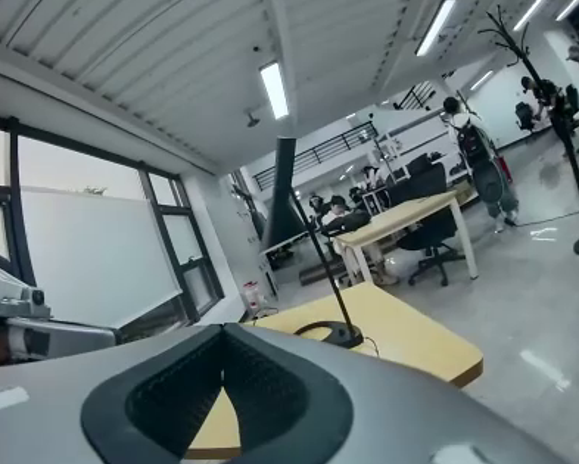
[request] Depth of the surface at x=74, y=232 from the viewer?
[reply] 1.26 m from the camera.
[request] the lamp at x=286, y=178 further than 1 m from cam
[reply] no
